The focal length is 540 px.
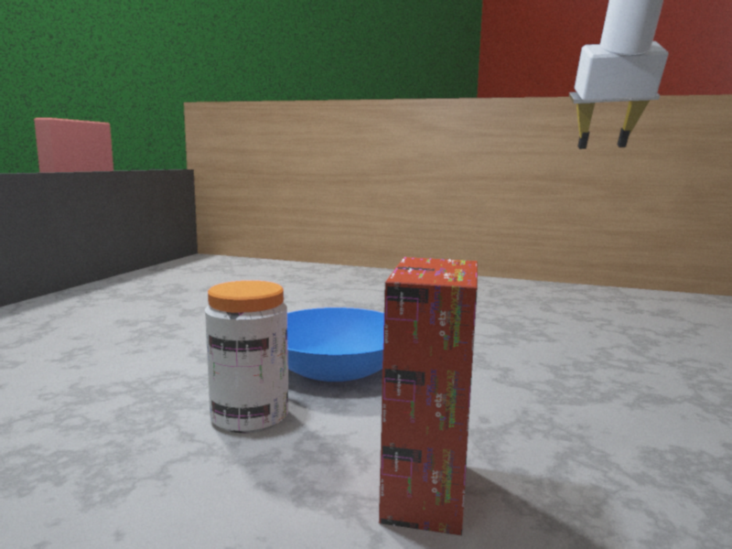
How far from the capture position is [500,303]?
1.022 m

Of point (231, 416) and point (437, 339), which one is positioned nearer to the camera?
point (437, 339)

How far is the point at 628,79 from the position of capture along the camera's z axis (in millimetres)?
691

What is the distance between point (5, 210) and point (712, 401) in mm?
1086

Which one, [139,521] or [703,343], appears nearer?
[139,521]

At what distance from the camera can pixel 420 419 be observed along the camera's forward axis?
0.377 meters

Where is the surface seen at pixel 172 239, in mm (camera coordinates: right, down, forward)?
(-485, -88, 1366)

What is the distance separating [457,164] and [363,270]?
12.87 inches

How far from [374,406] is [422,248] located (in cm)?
73.5

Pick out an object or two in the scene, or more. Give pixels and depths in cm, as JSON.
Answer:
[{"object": "jar", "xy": [247, 355], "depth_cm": 50.5}, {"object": "bowl", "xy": [335, 339], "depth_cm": 75.4}, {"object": "box", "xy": [426, 392], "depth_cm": 37.2}]

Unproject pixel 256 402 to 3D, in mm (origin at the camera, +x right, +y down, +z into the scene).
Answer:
(-104, 121, 517)

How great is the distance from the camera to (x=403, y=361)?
370 mm

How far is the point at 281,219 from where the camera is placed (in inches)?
54.30

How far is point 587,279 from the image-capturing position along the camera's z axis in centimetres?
118.6

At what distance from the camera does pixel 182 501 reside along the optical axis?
42.2 centimetres

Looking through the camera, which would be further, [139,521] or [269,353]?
[269,353]

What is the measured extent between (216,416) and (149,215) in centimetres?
87.9

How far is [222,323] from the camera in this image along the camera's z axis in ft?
1.642
